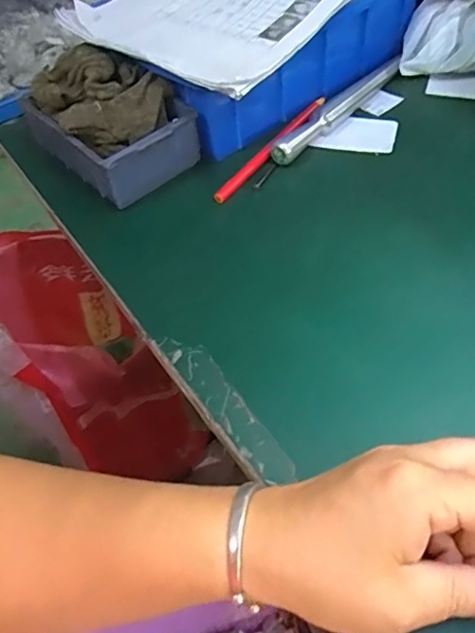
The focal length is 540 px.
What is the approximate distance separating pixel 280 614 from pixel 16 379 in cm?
42.0

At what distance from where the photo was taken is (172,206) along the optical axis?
43.7 cm

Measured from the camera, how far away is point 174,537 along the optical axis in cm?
24.5

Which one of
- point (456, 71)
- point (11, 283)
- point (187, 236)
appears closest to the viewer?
point (187, 236)

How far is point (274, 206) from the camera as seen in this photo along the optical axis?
0.43m

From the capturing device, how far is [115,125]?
1.422 feet

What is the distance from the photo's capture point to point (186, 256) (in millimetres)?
420

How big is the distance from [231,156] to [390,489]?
0.33 m

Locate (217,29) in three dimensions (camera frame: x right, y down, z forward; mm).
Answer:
(-17, -238, 426)

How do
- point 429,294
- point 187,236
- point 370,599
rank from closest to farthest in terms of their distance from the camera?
point 370,599 → point 429,294 → point 187,236

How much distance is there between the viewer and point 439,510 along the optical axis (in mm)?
218

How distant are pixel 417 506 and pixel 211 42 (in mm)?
369

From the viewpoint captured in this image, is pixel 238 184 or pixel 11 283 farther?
pixel 11 283

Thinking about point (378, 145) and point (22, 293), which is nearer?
point (378, 145)

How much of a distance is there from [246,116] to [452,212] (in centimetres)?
19.3

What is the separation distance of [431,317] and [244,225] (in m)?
0.16

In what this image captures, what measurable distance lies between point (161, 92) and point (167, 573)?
0.35 meters

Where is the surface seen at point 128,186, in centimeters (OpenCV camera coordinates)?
(-8.8, -10.6, 42.7)

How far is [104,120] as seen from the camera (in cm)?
43.5

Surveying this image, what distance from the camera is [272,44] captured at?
401mm

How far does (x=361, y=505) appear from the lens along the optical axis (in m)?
0.22

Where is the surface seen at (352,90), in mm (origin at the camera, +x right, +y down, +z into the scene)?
(110, -216, 496)

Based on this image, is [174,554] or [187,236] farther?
[187,236]
